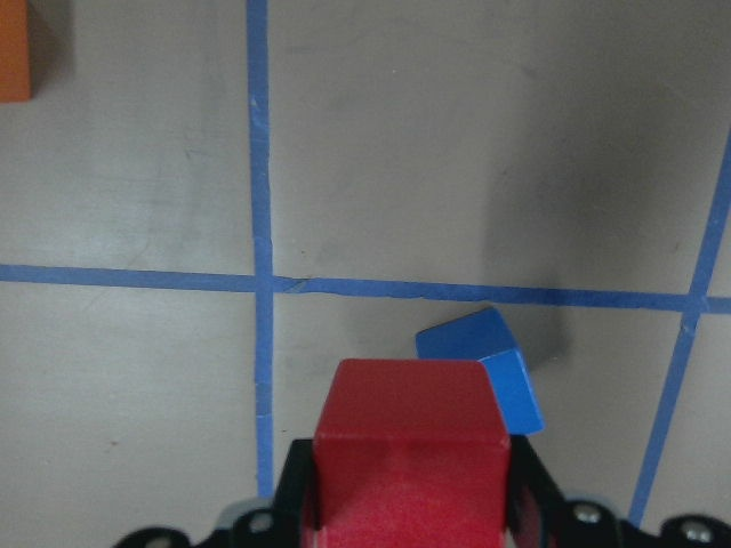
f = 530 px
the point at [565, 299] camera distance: 29.1 centimetres
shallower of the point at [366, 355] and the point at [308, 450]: The point at [308, 450]
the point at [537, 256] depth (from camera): 28.3 centimetres
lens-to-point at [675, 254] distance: 28.2 centimetres
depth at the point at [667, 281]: 28.7 centimetres
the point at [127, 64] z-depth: 25.5 centimetres
